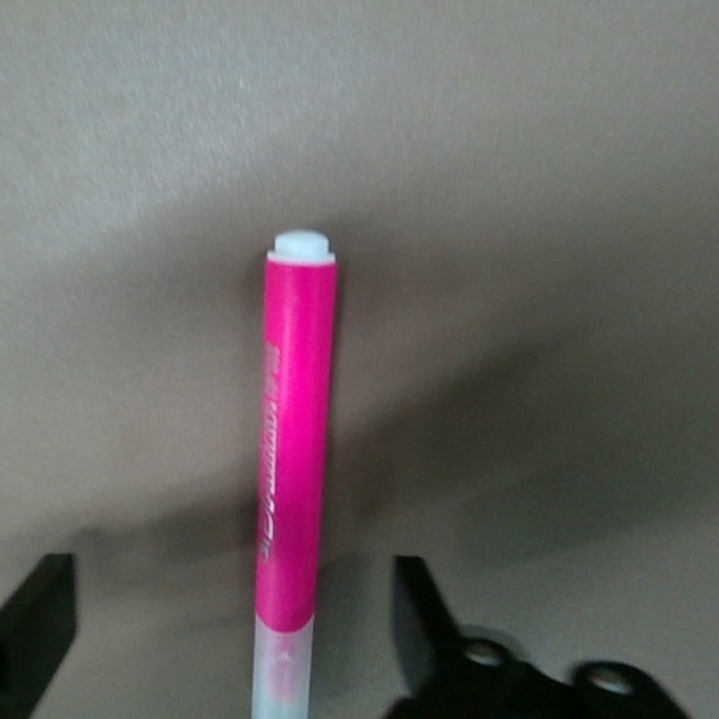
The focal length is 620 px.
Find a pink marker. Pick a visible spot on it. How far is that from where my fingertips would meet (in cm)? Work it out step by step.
Where the fingertips would meet: pixel (234, 576), depth: about 16.4 cm
Pink marker: pixel (302, 264), depth: about 12.9 cm
Ahead = object depth - fingertip depth = 12.9 - 16.4 = -3.5 cm
Right of the fingertips: about 1.6 cm
Down from the fingertips: about -7.8 cm
Total distance = sqrt(ahead^2 + right^2 + down^2) = sqrt((-3.5)^2 + 1.6^2 + (-7.8)^2) = 8.7 cm
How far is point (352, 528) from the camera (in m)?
0.160
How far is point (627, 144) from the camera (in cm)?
13.6
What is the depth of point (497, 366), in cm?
14.9
